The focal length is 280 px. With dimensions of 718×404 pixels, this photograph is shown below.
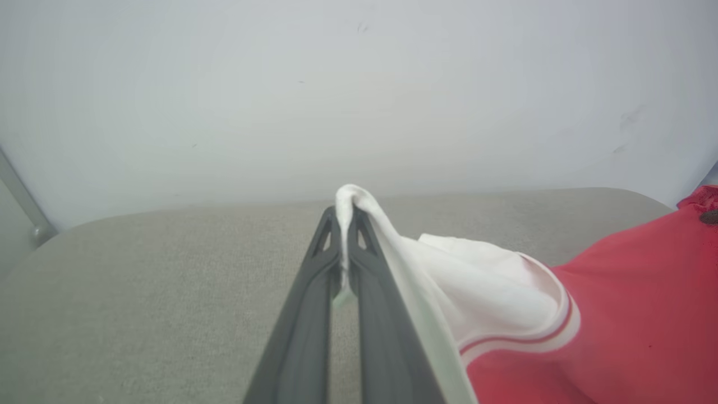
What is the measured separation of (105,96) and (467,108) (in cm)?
68.7

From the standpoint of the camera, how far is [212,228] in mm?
389

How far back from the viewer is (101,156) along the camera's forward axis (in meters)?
0.514

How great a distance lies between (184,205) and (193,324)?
415mm

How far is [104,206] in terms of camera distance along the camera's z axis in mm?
572

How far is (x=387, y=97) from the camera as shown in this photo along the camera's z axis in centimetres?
54.6

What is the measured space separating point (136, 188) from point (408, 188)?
0.595 metres

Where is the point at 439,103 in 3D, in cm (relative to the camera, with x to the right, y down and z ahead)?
(17.0, -18.4, 57.1)

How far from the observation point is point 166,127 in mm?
508

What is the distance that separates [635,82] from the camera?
2.066 ft

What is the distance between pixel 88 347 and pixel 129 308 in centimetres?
4.4

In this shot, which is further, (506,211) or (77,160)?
(77,160)

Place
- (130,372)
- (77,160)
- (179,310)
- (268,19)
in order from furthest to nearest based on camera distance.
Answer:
(77,160) > (268,19) > (179,310) > (130,372)

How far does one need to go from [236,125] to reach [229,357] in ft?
1.370

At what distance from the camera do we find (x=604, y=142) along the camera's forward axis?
2.335 feet

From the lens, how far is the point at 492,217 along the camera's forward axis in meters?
0.436

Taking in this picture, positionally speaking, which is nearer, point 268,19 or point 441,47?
point 268,19

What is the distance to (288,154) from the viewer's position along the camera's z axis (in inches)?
22.57

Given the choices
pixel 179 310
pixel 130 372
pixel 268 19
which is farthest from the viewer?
pixel 268 19

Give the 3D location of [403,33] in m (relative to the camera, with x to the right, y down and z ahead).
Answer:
(0.082, -0.285, 0.490)

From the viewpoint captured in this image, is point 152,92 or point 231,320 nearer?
point 231,320

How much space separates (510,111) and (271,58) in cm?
51.2

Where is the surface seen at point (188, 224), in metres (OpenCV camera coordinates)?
(-0.246, 0.048, 0.396)
